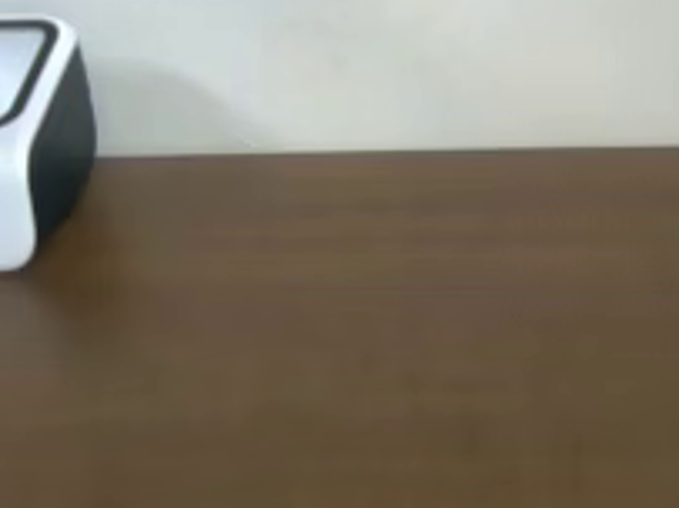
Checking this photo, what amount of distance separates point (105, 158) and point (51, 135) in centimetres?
11.4

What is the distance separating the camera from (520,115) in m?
0.62

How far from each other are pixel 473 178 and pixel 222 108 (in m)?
0.15

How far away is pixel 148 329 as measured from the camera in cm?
48.5

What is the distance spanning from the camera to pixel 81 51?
58.4cm

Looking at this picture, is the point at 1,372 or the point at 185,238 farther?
the point at 185,238

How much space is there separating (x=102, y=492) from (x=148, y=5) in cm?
31.9

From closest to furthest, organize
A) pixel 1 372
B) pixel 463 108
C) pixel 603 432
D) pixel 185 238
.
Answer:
pixel 603 432
pixel 1 372
pixel 185 238
pixel 463 108

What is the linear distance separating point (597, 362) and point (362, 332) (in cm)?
10.1

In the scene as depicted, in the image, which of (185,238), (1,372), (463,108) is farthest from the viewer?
(463,108)

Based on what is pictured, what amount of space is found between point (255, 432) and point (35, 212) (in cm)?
18.1

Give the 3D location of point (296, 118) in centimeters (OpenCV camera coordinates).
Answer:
(-2.2, -7.8, 64.0)

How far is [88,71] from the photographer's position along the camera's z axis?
0.64 m

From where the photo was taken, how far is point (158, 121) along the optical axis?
2.142 ft

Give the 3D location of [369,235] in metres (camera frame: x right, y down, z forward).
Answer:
(0.017, -0.009, 0.546)

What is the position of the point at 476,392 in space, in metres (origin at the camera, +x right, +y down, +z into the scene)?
(0.055, 0.054, 0.420)

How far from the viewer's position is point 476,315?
46.8cm

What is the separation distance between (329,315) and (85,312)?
110mm

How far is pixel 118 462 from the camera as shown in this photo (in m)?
0.40

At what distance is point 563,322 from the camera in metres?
0.46

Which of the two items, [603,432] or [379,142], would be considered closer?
[603,432]

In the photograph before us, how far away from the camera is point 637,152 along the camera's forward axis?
60.7 cm

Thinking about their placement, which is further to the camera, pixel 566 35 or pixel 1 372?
pixel 566 35
